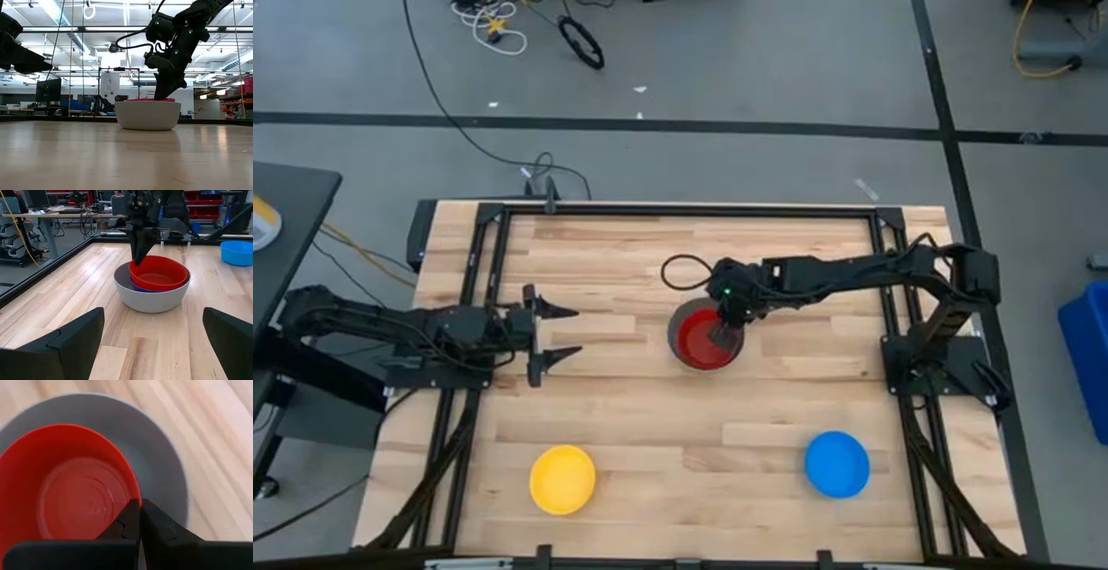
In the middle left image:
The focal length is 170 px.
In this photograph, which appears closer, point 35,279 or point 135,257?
point 135,257

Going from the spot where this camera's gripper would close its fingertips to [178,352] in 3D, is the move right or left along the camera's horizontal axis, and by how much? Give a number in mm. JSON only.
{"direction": "right", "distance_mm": 62}

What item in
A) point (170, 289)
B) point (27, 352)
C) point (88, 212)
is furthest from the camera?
point (88, 212)

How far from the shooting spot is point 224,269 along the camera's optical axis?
1.580 ft

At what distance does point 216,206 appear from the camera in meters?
3.412

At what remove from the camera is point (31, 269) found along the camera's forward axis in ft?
7.891

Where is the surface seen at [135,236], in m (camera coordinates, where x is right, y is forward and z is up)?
(0.020, 0.358, 0.102)

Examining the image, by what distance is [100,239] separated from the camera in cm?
77.3

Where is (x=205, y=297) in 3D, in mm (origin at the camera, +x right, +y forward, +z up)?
(180, 373, -27)

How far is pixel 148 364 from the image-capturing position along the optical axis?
24.1 centimetres

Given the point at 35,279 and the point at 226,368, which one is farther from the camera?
the point at 35,279

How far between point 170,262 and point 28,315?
0.314 m

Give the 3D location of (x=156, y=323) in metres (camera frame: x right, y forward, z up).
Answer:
(0.056, 0.311, -0.071)

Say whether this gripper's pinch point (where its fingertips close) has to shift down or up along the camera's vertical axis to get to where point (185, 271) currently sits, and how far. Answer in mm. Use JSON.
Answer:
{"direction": "up", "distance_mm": 48}

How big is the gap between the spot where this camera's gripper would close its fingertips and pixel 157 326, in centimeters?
20.7

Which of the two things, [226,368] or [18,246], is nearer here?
[226,368]

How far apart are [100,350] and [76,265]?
354mm

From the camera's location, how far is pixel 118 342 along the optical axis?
27.9 centimetres

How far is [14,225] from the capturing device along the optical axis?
2397mm

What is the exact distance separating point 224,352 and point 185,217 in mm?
633

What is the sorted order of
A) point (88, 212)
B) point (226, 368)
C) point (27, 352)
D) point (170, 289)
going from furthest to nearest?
point (88, 212)
point (170, 289)
point (226, 368)
point (27, 352)

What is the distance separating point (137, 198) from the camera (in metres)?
0.295

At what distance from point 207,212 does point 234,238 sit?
133.95 inches

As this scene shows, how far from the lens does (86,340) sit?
3.15 inches

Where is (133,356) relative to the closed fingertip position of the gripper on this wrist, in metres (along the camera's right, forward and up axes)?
(-0.008, 0.145, -0.087)

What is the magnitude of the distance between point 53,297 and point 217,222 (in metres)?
3.833

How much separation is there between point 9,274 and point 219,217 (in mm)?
3798
